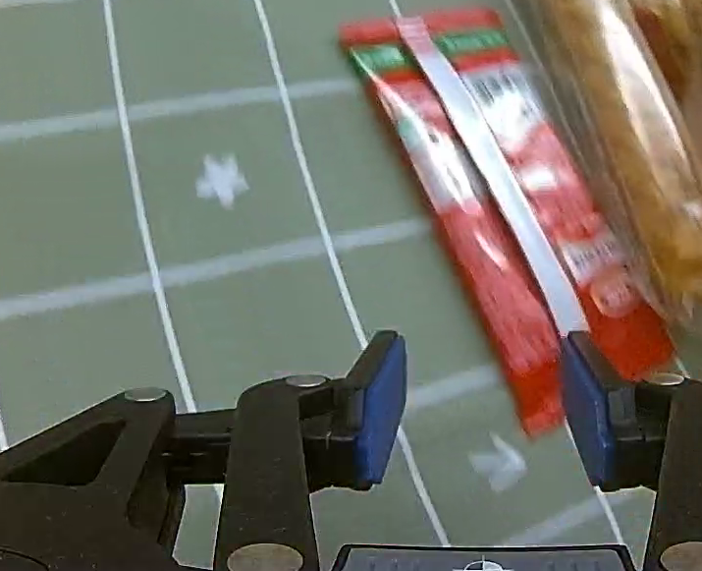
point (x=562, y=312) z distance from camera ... 8 inches
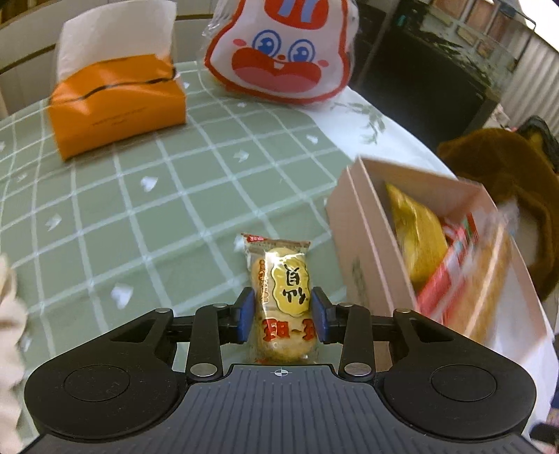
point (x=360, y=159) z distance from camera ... 8 inches
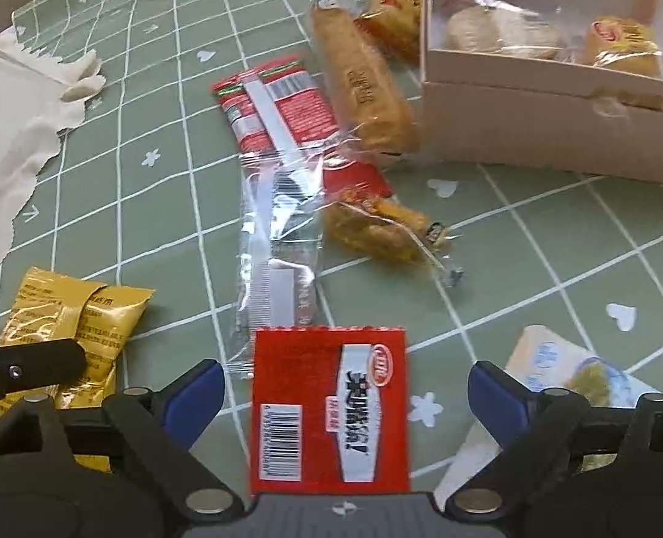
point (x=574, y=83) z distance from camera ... 7 inches
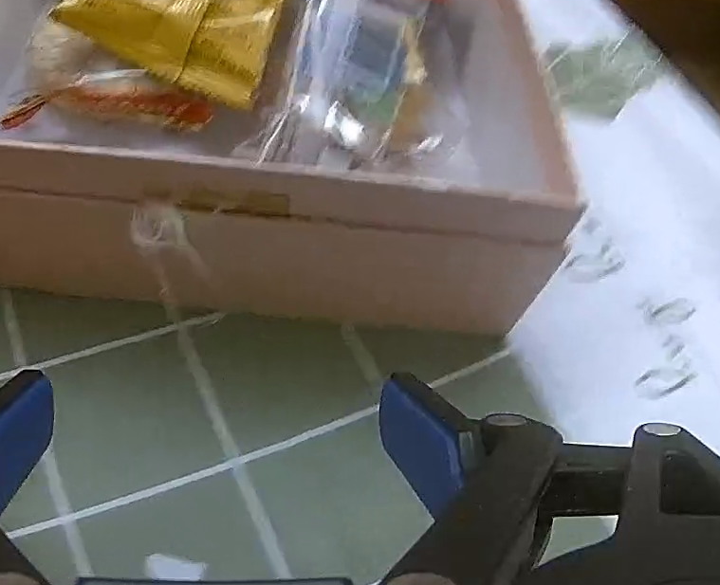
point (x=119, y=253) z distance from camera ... 8 inches
